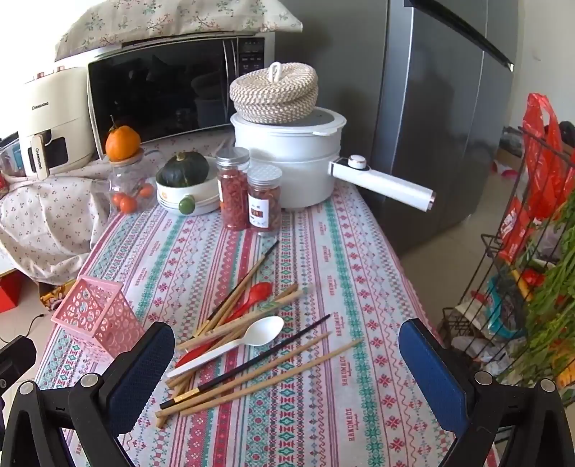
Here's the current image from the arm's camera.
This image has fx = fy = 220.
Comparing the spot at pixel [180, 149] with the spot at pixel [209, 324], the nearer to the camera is the spot at pixel [209, 324].
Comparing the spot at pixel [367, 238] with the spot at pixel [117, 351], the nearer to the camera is the spot at pixel [117, 351].
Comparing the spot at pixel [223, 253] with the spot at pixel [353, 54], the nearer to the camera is the spot at pixel [223, 253].
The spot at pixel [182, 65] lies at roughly 49.6 centimeters from the camera.
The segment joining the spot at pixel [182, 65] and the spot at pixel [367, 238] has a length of 58.2 centimeters.
